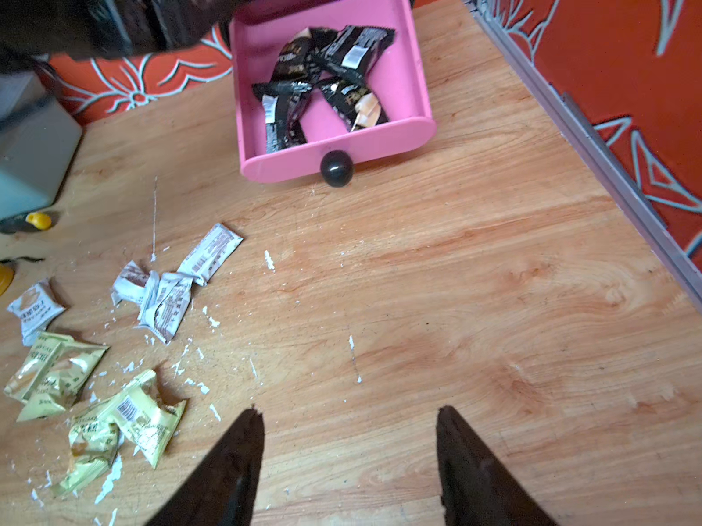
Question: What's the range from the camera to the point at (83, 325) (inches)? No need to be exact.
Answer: roughly 15 inches

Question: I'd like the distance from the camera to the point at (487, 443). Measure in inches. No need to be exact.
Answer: roughly 9 inches

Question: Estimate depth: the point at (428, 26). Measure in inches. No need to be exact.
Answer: roughly 20 inches

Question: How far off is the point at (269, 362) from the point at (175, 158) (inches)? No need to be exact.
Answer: roughly 15 inches

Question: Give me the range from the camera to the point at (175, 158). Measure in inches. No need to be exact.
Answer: roughly 19 inches

